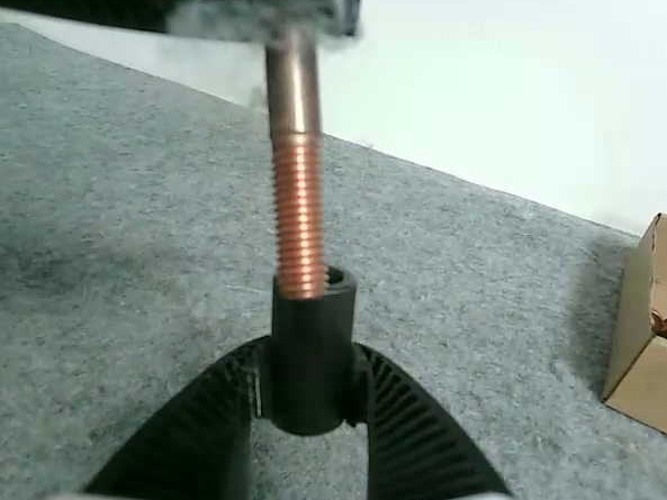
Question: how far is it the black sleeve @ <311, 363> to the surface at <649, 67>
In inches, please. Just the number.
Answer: 14.8

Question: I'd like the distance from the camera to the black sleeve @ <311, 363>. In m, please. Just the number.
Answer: 0.112

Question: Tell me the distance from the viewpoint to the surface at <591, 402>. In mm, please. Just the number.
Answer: 271

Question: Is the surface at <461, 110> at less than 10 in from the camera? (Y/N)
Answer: N

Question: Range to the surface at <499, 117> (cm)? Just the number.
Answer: 42.7

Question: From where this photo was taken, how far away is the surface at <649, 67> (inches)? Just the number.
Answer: 14.3

